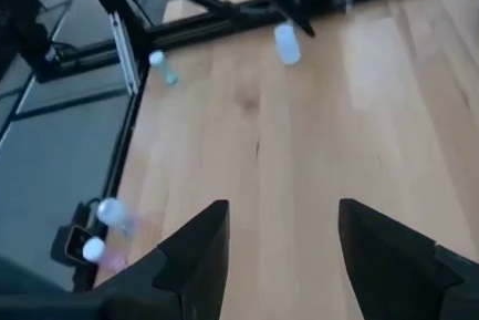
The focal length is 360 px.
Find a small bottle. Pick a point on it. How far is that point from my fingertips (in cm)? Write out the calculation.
Where the fingertips would meet: pixel (291, 213), depth ≈ 10.9 cm
Small bottle: pixel (158, 61), depth ≈ 64.1 cm
Ahead = object depth - fingertip depth = 64.1 - 10.9 = 53.2 cm
Right of the fingertips ≈ -18.6 cm
Down from the fingertips ≈ -18.1 cm
Straight-line distance = sqrt(ahead^2 + right^2 + down^2) = sqrt(53.2^2 + (-18.6)^2 + (-18.1)^2) = 59.2 cm
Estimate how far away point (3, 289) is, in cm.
87.0
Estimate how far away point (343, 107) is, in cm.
52.6
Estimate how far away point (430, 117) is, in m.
0.475
